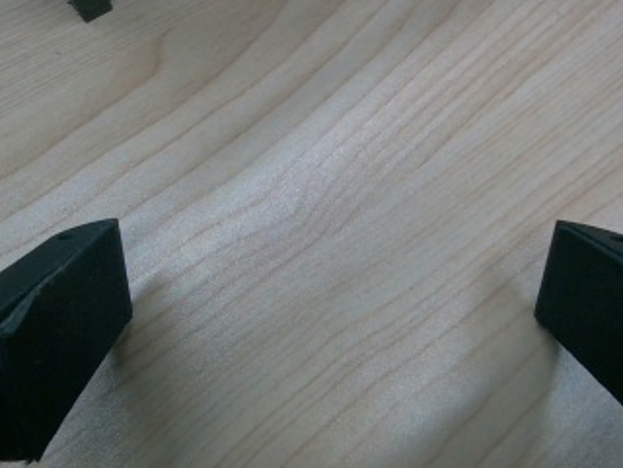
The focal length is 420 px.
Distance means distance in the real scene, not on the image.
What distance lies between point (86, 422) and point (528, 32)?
0.21m

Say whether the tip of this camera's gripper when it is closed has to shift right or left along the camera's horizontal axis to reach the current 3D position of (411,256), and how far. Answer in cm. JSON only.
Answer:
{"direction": "right", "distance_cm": 2.7}

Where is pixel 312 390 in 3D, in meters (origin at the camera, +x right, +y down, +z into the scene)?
(0.000, 0.046, 0.123)

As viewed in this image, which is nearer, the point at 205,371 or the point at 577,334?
the point at 577,334

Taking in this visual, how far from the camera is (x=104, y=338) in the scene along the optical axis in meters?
0.09

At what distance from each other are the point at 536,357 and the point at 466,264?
0.03 metres

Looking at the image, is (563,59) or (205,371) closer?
(205,371)

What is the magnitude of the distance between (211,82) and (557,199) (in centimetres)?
13.4

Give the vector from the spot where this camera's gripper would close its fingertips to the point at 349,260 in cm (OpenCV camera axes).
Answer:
(0.6, 0.1, 2.6)

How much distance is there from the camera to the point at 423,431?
12.0cm

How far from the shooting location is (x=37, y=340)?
0.07 metres

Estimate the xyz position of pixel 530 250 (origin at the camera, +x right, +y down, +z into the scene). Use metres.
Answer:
(0.072, 0.005, 0.141)

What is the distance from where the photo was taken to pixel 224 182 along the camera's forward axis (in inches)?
5.83

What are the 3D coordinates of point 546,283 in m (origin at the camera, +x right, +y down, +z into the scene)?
(0.057, 0.012, 0.105)

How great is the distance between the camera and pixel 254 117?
0.515 ft

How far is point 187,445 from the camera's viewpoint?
0.386 ft

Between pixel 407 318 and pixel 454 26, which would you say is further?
pixel 454 26

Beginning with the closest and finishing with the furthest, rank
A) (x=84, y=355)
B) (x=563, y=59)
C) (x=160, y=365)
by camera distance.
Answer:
(x=84, y=355) < (x=160, y=365) < (x=563, y=59)

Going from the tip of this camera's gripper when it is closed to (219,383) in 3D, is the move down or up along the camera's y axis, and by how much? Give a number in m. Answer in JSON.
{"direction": "down", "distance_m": 0.037}

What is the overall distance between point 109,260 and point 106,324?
0.01 m

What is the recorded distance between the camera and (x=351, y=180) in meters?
0.15

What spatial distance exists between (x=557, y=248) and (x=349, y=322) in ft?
0.20

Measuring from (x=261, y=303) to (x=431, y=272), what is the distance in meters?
0.06

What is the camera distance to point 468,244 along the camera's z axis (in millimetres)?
142

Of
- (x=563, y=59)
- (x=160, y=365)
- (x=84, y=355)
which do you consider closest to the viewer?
(x=84, y=355)

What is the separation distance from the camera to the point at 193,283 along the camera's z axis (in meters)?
0.14

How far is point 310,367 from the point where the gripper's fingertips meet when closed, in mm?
35
